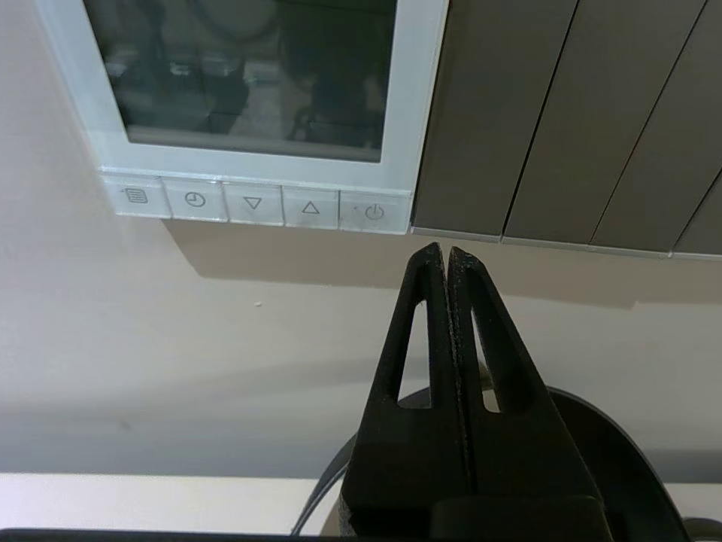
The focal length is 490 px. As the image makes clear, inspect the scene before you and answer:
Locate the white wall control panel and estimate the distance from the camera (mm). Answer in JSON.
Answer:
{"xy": [415, 90], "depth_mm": 116}

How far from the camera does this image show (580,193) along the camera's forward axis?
5.38 inches

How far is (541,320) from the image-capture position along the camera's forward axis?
0.204m

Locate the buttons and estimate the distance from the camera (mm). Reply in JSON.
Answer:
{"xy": [254, 202], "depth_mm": 141}

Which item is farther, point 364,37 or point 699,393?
point 699,393

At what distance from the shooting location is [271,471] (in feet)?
1.069

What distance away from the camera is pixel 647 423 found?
271 mm

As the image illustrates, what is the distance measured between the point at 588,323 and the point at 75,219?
0.201 meters

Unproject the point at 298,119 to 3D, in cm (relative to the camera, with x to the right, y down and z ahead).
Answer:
(-1.5, -3.7, 12.3)

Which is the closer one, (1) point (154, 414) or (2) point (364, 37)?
(2) point (364, 37)

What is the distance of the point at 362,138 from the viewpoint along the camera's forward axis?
0.414 ft

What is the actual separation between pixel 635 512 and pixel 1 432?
33.9 cm

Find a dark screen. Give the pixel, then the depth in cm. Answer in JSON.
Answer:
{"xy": [247, 74], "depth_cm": 11.6}

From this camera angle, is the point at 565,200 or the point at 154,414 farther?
the point at 154,414

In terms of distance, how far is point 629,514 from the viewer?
0.221 metres

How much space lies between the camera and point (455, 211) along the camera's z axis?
144mm

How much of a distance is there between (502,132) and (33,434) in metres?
0.305

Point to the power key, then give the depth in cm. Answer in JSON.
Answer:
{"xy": [373, 212], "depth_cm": 14.2}

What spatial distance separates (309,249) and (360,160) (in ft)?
0.181

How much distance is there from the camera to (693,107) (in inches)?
4.64

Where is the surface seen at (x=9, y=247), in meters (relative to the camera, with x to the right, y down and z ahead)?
(-0.123, -0.008, 0.182)
